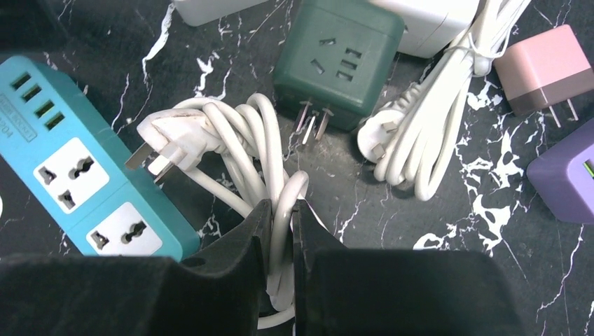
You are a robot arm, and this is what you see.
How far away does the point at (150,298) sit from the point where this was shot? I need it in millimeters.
I'd estimate 35 mm.
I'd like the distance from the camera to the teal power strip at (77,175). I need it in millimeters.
Depth: 180 mm.
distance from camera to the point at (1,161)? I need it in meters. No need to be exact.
Maybe 0.21 m.
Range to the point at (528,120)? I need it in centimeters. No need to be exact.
The point at (528,120) sits about 21 cm away.
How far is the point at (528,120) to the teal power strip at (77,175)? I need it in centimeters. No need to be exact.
About 30 cm apart.
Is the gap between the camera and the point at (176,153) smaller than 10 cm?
No.
